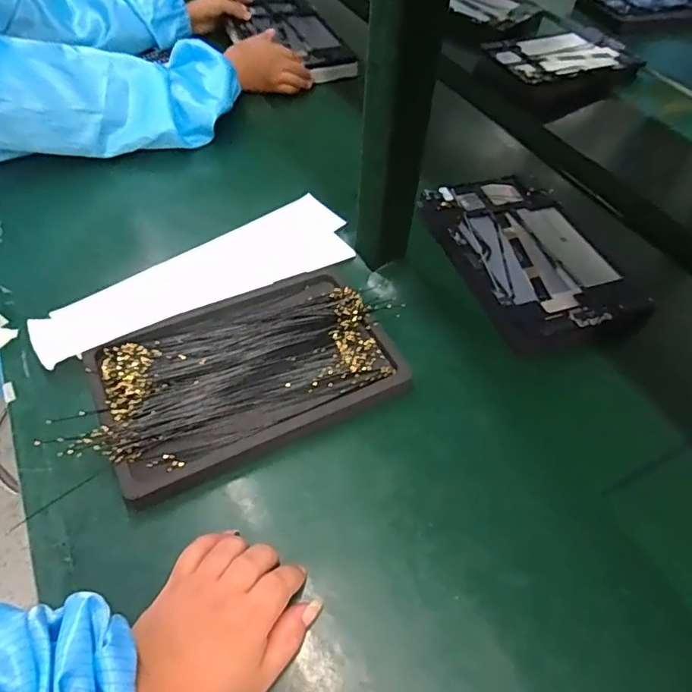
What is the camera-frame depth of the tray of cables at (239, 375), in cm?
45.5
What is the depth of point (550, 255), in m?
0.553
